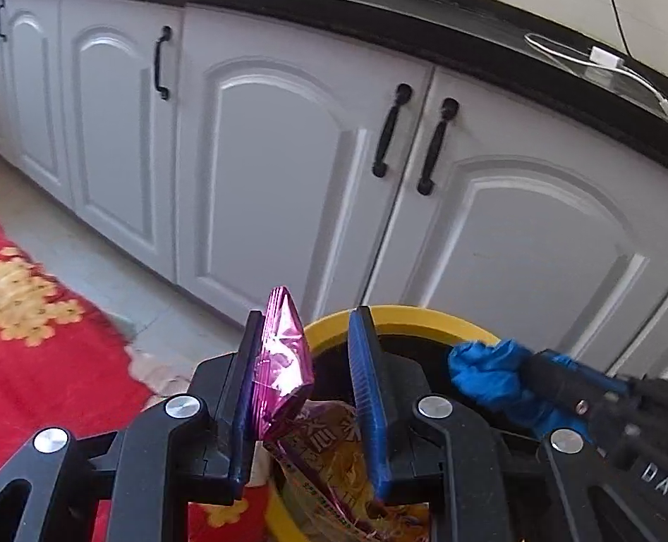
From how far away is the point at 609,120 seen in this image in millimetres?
364

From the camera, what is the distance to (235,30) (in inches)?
20.61

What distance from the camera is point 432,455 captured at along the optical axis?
0.075 m

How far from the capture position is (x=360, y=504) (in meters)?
0.102

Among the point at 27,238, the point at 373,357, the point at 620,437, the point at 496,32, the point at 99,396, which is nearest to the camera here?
the point at 373,357

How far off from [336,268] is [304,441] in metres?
0.567

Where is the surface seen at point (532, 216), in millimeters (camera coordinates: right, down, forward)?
(239, -61, 481)

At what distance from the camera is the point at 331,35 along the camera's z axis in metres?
0.473

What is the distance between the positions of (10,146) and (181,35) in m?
0.928

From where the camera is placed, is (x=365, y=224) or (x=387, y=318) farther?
(x=365, y=224)

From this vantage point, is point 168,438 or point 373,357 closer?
point 168,438

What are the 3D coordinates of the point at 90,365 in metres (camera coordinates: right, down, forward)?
(-0.138, 0.058, 0.217)

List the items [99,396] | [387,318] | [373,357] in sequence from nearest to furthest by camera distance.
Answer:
[373,357]
[99,396]
[387,318]

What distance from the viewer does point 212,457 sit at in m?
0.072

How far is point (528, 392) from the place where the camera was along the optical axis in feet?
0.626

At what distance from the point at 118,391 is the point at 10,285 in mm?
113

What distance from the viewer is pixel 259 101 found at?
22.47 inches

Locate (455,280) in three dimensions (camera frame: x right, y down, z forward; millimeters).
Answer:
(166, 15, 579)

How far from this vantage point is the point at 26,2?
27.16 inches

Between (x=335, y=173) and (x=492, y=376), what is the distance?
0.437 metres

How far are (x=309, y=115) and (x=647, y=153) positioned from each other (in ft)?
1.395

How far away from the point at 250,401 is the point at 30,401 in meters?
0.185

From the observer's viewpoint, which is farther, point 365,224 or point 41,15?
point 41,15
